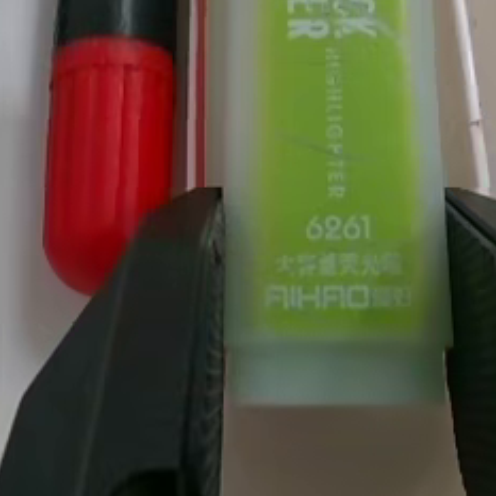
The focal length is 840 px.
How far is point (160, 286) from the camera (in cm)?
7.6
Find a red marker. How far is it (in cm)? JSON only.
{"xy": [111, 122], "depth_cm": 10.4}
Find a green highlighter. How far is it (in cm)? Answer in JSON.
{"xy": [333, 184], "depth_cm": 9.2}
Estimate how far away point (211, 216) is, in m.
0.092
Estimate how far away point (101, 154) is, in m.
0.102
